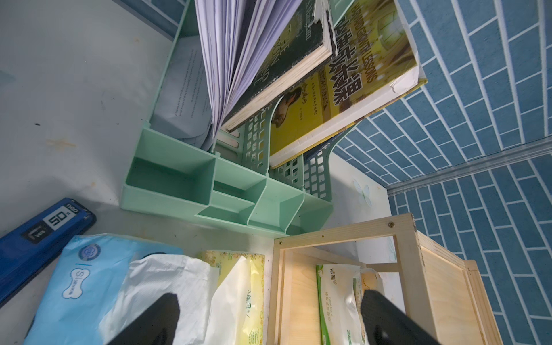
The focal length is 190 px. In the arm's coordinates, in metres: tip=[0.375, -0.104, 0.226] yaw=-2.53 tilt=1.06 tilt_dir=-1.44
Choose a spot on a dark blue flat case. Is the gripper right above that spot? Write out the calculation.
Dark blue flat case: pixel (45, 230)
Going straight down, the gripper lands at: (184, 285)
Gap right in the image ≈ -0.116 m
Gap up in the image ≈ 0.044 m
Image right, in the arm's axes = (cos(yaw), sin(yaw)) = (cos(-2.53), sin(-2.53)) = (-0.819, -0.574)
Image up, in the arm's axes = (-sin(yaw), cos(yaw)) = (0.574, -0.819)
Move = gap right × image right + gap up × image up = -0.116 × (-0.819, -0.574) + 0.044 × (0.574, -0.819) = (0.120, 0.031) m
Target = tip + move = (0.375, -0.104) + (0.120, 0.031) = (0.495, -0.073) m
Distance to move = √(0.120² + 0.031²) = 0.124 m
Lined up (within 0.02 m)? 0.124 ≥ 0.02, so no
